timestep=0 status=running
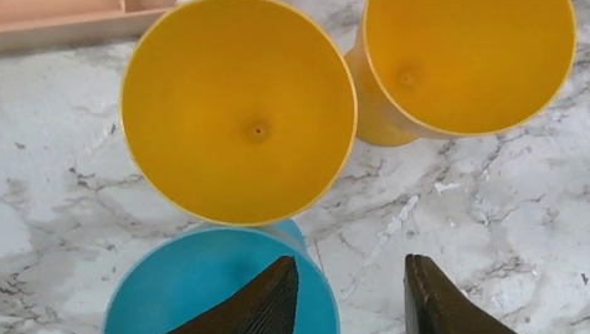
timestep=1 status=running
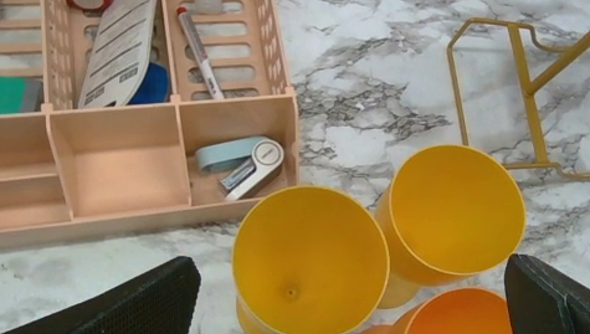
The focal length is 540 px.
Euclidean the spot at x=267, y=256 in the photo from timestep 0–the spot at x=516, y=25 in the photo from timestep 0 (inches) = 5.8
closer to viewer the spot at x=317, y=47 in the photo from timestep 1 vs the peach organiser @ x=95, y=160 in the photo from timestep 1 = peach organiser @ x=95, y=160 in the photo from timestep 1
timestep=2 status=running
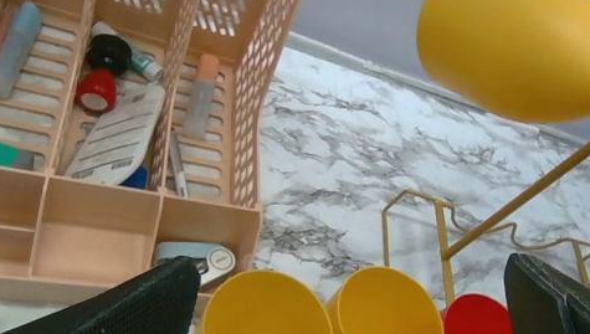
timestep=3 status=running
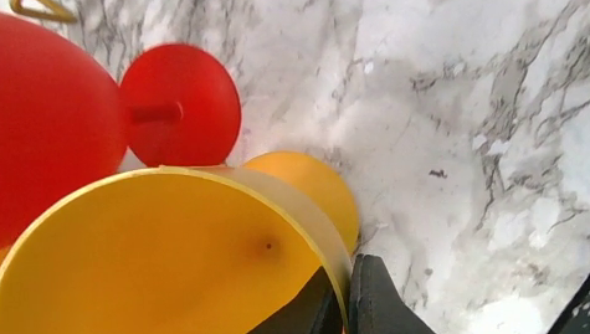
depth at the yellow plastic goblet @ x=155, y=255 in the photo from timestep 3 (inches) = 6.4
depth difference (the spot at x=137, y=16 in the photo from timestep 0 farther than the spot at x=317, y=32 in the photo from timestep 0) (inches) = 4.8
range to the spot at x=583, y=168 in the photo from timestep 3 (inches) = 9.8
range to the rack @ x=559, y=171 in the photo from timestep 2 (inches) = 17.6
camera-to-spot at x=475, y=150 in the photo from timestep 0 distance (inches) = 14.4
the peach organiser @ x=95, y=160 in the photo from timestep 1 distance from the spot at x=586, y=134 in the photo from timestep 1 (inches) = 18.4
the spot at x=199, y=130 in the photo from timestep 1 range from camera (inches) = 16.8
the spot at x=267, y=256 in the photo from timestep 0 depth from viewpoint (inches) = 7.9
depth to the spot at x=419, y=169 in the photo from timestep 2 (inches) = 28.6
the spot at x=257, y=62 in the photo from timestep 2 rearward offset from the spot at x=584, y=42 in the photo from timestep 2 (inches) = 13.3
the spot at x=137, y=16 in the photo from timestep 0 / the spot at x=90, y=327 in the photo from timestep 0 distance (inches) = 7.7
